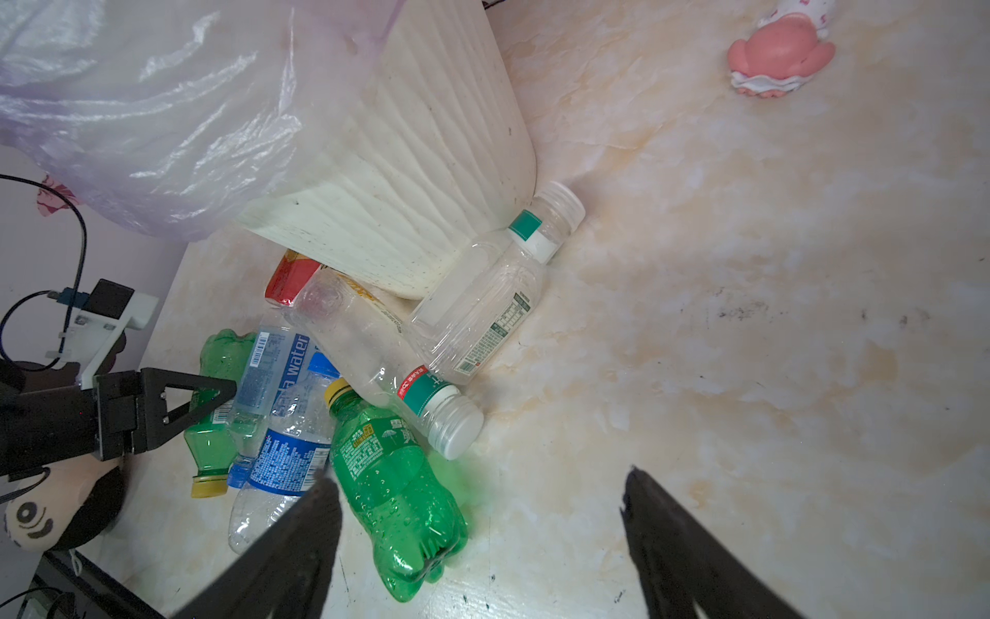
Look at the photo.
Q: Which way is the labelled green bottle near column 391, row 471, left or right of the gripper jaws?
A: left
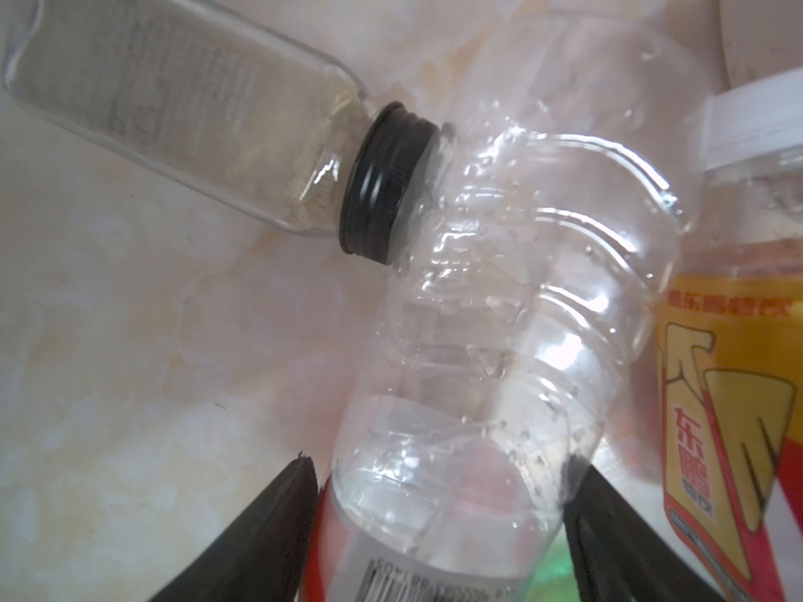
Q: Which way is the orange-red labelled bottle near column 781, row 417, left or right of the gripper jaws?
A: right
